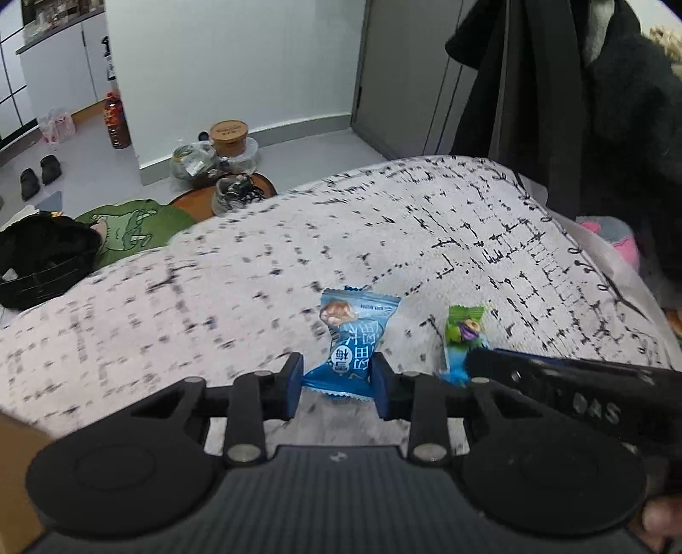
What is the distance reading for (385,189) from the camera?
11.36 inches

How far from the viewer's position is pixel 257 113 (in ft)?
3.517

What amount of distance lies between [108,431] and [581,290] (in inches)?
12.78

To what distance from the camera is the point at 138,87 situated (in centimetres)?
75.0

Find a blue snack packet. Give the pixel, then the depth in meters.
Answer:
(350, 324), 0.151 meters

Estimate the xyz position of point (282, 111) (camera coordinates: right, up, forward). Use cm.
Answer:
(-21.7, 69.2, 111.7)

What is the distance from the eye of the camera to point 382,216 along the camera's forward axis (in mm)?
260

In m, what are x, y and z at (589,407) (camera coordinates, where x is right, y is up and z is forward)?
(0.092, -0.045, 0.081)

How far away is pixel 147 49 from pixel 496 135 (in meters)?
1.035

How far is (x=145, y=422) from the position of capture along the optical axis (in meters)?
0.062

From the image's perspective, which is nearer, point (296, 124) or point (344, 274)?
point (344, 274)

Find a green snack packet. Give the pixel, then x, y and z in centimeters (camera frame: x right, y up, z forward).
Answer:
[462,330], at (7.2, -2.7, 17.2)

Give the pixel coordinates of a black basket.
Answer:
(43, 264)

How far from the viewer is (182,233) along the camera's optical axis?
0.256 meters

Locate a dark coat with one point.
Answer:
(596, 106)

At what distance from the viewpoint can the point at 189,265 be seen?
23.1cm

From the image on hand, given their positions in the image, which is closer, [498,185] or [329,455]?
[329,455]

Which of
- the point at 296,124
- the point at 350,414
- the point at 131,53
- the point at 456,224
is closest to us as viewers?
the point at 350,414

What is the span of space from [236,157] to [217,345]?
964mm

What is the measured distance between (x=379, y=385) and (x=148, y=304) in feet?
0.611

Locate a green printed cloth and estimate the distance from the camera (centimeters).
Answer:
[127,230], 86.1 centimeters

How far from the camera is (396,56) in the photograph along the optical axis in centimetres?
90.7
